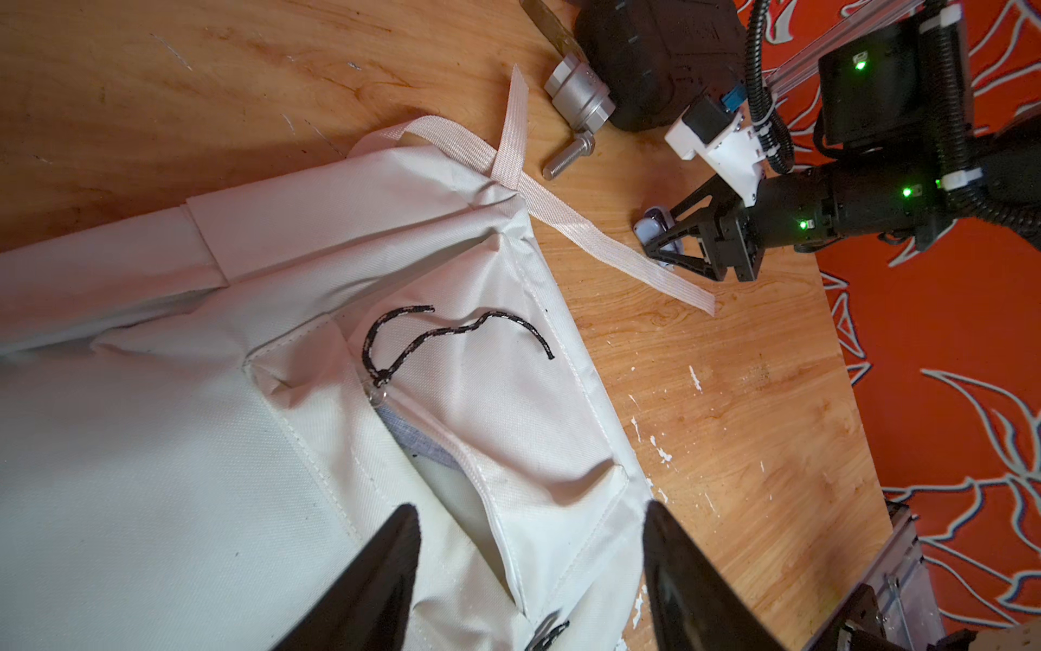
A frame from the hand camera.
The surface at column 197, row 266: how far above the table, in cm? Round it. 5 centimetres
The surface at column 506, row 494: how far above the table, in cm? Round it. 10 centimetres
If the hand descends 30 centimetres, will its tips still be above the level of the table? no
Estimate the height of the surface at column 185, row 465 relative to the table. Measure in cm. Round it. 6 centimetres
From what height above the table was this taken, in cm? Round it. 26 centimetres
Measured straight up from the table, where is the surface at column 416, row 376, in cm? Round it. 8 centimetres
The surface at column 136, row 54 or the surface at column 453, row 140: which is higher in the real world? the surface at column 453, row 140
